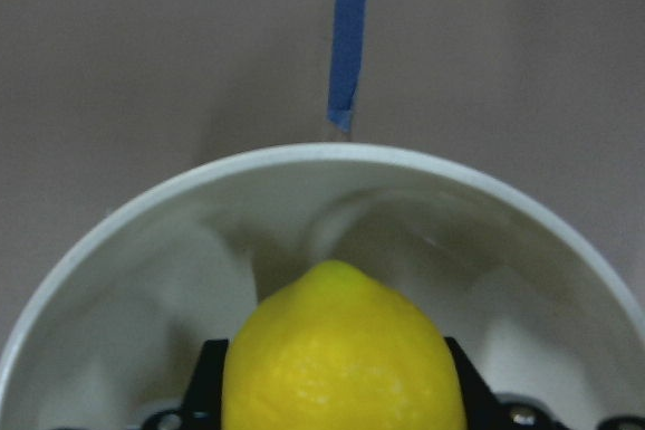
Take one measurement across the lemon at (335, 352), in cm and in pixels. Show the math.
True size ≈ 5.3 cm
Opposite edges: (228, 352), (449, 352)
Size in the image = 449 − 228 = 221 px
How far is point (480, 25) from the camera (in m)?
0.167
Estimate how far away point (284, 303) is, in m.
0.127
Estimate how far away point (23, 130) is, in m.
0.175
